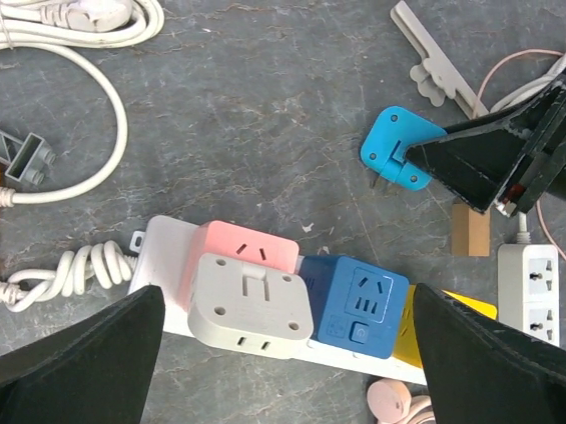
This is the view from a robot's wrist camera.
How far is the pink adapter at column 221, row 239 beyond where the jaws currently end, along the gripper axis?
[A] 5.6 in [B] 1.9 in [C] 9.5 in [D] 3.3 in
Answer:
D
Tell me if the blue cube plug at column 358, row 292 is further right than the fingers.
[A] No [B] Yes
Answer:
B
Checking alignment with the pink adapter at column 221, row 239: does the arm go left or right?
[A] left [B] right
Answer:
A
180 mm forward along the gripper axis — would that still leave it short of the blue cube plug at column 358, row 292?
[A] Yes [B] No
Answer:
B
